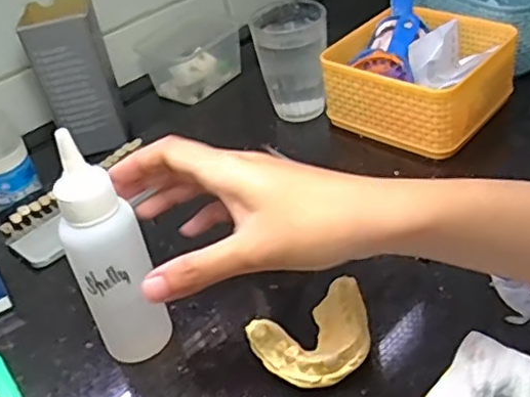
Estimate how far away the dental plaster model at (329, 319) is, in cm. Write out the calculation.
Endpoints: (254, 355), (364, 300)
Physical size: about 7.0 cm
Size in the image = sqrt((364 - 254)^2 + (355 - 300)^2) = 123 px
Focal length: about 640 px
Distance from the camera = focal length * physical size / size in the image = 640 * 7.0 / 123 = 36.4 cm
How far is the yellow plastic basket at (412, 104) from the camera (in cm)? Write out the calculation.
Endpoints: (323, 83), (514, 83)
Physical size: about 16.8 cm
Size in the image = 514 - 323 = 191 px
Distance from the camera = focal length * physical size / size in the image = 640 * 16.8 / 191 = 56.3 cm
